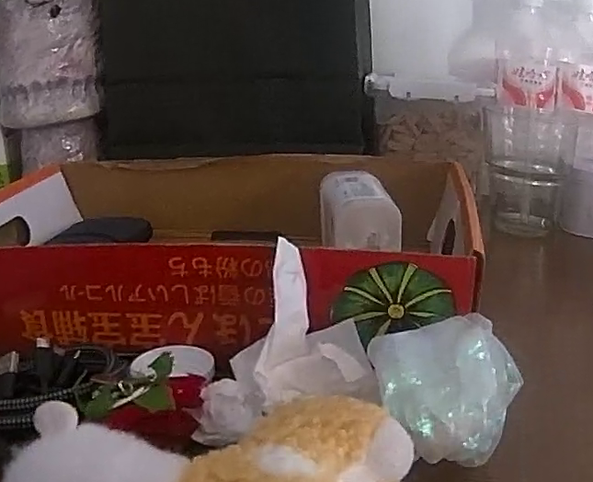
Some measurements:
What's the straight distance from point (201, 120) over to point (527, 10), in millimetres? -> approx. 342 mm
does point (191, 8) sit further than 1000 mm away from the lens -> no
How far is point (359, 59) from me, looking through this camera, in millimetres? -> approx. 616 mm
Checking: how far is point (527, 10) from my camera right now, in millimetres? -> approx. 639 mm
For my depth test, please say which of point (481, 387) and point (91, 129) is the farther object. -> point (91, 129)
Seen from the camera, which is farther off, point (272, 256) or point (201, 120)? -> point (201, 120)
